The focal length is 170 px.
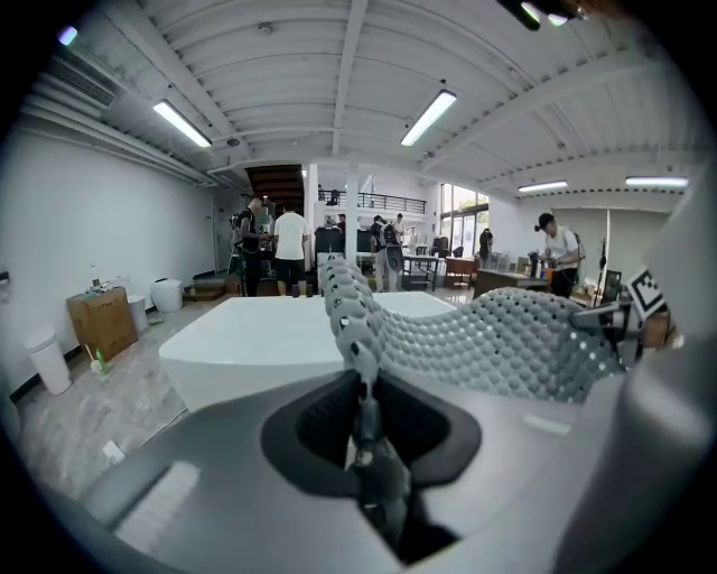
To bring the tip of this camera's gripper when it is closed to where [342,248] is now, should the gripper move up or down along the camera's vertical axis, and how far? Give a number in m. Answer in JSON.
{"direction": "up", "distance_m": 0.821}

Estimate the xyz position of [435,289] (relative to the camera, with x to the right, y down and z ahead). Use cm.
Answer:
(161.4, 9.0, 368.9)

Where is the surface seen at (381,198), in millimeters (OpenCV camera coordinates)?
(621, -3166, 5745)

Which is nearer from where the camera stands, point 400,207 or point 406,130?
point 406,130

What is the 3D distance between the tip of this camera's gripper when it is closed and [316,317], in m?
0.812

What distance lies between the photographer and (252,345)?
1.826 ft

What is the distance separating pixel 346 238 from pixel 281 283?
1460mm

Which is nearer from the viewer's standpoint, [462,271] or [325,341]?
[325,341]

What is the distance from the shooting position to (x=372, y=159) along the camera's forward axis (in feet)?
9.375

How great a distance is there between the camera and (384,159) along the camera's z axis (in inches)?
114.12

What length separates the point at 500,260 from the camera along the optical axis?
13.132 feet

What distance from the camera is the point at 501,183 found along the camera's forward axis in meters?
2.878

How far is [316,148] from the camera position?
255.5 cm

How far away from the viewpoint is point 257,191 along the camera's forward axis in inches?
127.10

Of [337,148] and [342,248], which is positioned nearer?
[337,148]

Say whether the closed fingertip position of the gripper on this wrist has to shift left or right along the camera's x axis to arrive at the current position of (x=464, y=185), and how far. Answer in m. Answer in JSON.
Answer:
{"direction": "right", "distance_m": 2.392}

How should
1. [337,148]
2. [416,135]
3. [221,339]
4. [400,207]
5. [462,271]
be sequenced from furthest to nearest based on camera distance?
[400,207] → [462,271] → [337,148] → [416,135] → [221,339]

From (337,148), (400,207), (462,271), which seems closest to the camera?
(337,148)

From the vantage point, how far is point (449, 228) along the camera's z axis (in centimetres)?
516.0

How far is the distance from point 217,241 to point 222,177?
1610 mm

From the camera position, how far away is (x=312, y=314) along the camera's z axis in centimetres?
89.8

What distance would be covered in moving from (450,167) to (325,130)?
9.120 feet

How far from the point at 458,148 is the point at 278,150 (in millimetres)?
3109

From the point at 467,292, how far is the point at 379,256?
2.284m

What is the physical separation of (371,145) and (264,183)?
8.031 ft

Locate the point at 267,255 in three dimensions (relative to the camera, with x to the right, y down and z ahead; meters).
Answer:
(-1.727, -0.550, 2.746)

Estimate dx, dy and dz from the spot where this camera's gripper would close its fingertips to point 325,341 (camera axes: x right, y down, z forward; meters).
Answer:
(-0.158, 0.162, 0.519)
